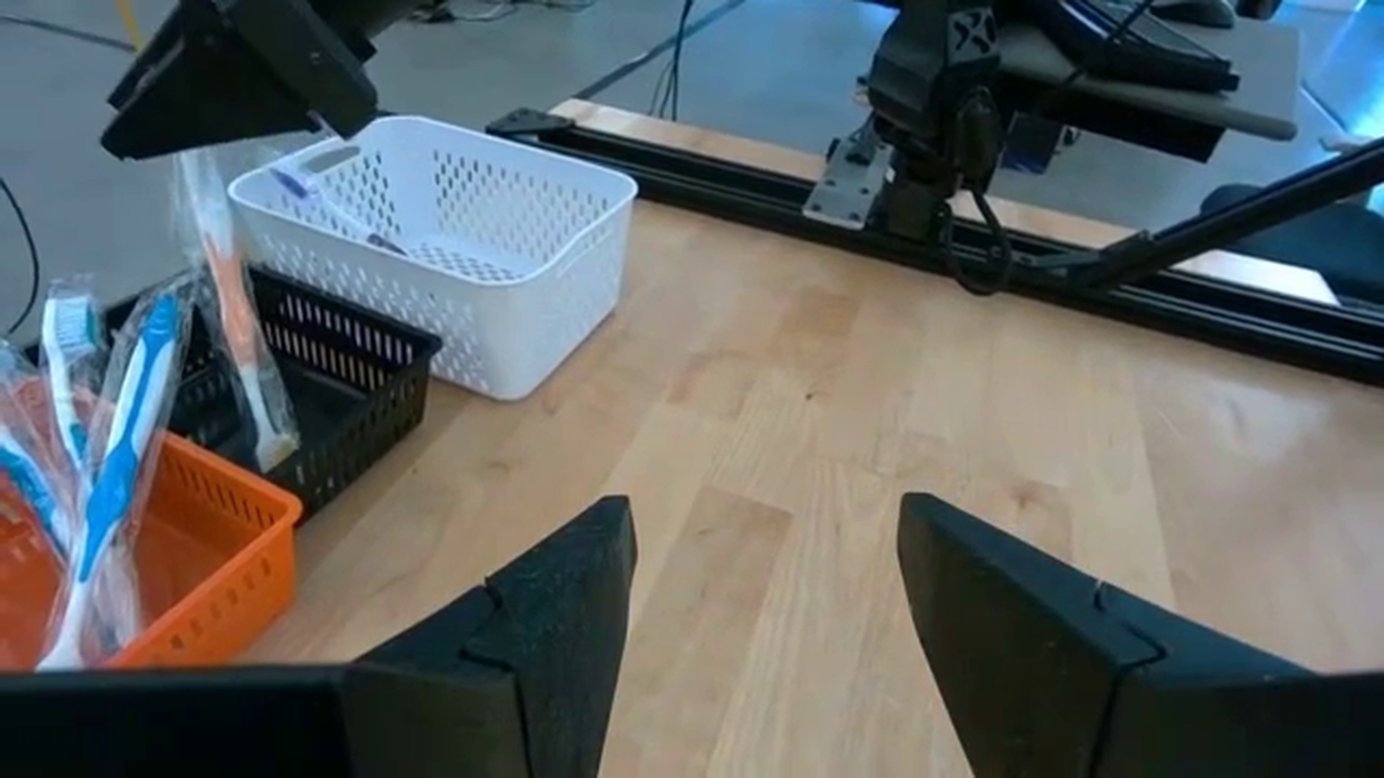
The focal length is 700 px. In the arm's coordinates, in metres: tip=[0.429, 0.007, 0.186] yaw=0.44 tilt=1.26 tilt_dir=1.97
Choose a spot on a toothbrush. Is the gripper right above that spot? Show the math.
Toothbrush: pixel (152, 359)
Spot straight below the gripper: below the picture
Error right in the picture ≈ -0.224 m
Error up in the picture ≈ 0.156 m
Picture right, in the arm's axes = (cos(yaw), sin(yaw)) = (cos(0.44), sin(0.44)) = (0.905, 0.426)
Picture up, in the arm's axes = (-sin(yaw), cos(yaw)) = (-0.426, 0.905)
Move = error right · picture right + error up · picture up = -0.224 · (0.905, 0.426) + 0.156 · (-0.426, 0.905) = (-0.269, 0.046) m
New position = tip + move = (0.429, 0.007) + (-0.269, 0.046) = (0.160, 0.053) m
Distance to move = √((-0.269)² + 0.046²) = 0.273 m
Lined up (within 0.02 m)? 0.273 ≥ 0.02, so no
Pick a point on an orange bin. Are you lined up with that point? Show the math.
Orange bin: pixel (213, 541)
Spot straight below the gripper: below the picture
Error right in the picture ≈ -0.197 m
Error up in the picture ≈ 0.117 m
Picture right, in the arm's axes = (cos(yaw), sin(yaw)) = (cos(0.44), sin(0.44)) = (0.905, 0.426)
Picture up, in the arm's axes = (-sin(yaw), cos(yaw)) = (-0.426, 0.905)
Move = error right · picture right + error up · picture up = -0.197 · (0.905, 0.426) + 0.117 · (-0.426, 0.905) = (-0.228, 0.022) m
New position = tip + move = (0.429, 0.007) + (-0.228, 0.022) = (0.201, 0.029) m
Distance to move = √((-0.228)² + 0.022²) = 0.229 m
Lined up (within 0.02 m)? 0.229 ≥ 0.02, so no
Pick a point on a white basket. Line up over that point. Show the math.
White basket: pixel (502, 215)
Spot straight below the gripper: below the picture
Error right in the picture ≈ -0.133 m
Error up in the picture ≈ 0.382 m
Picture right, in the arm's axes = (cos(yaw), sin(yaw)) = (cos(0.44), sin(0.44)) = (0.905, 0.426)
Picture up, in the arm's axes = (-sin(yaw), cos(yaw)) = (-0.426, 0.905)
Move = error right · picture right + error up · picture up = -0.133 · (0.905, 0.426) + 0.382 · (-0.426, 0.905) = (-0.283, 0.289) m
New position = tip + move = (0.429, 0.007) + (-0.283, 0.289) = (0.146, 0.296) m
Distance to move = √((-0.283)² + 0.289²) = 0.404 m
Lined up before moving (within 0.02 m)? 0.404 ≥ 0.02, so no
